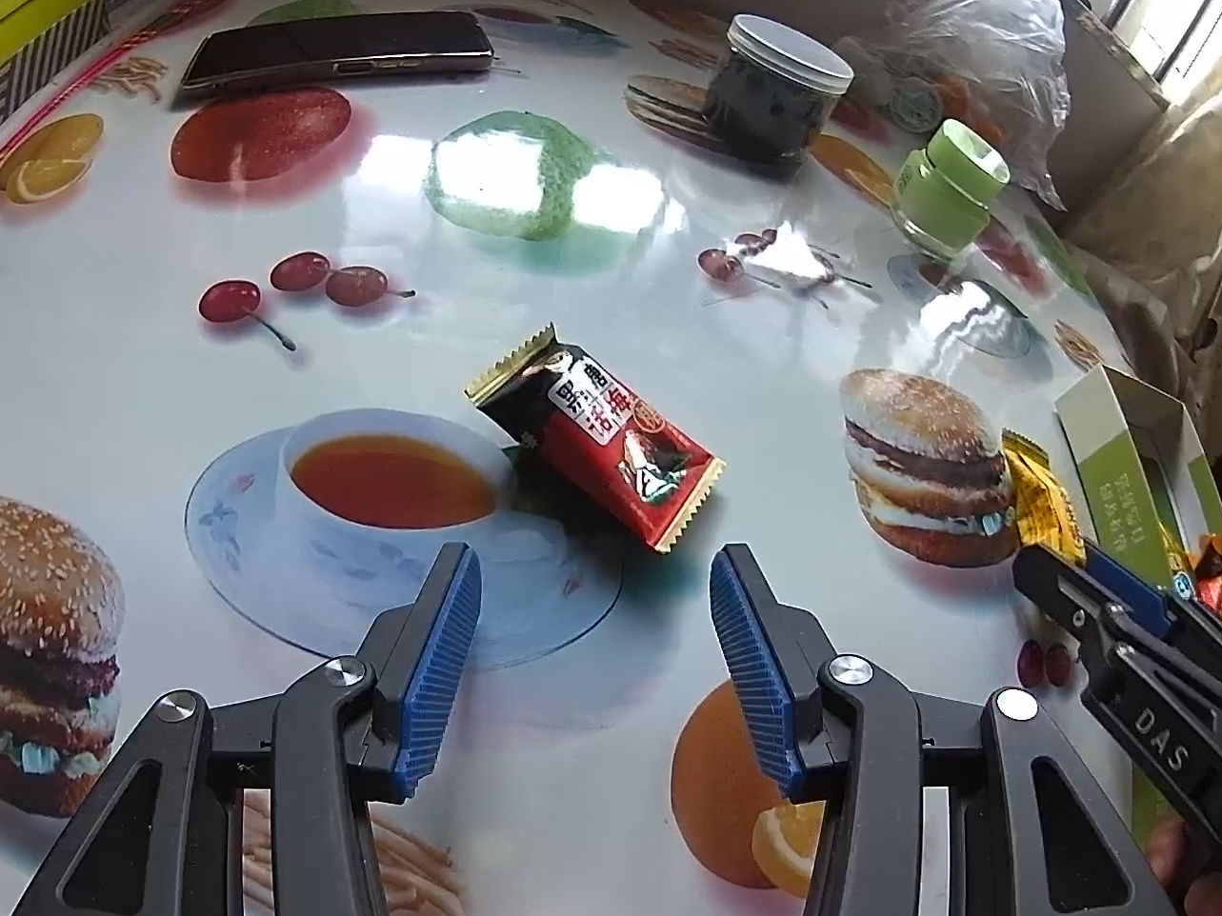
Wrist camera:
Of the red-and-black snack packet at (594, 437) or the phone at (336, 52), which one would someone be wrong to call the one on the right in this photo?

The phone.

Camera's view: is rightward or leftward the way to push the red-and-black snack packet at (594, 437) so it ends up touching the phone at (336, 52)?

Leftward.

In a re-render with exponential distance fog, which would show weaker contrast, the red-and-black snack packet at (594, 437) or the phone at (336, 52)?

The phone.

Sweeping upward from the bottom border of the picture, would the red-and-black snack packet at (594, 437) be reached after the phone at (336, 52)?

No.

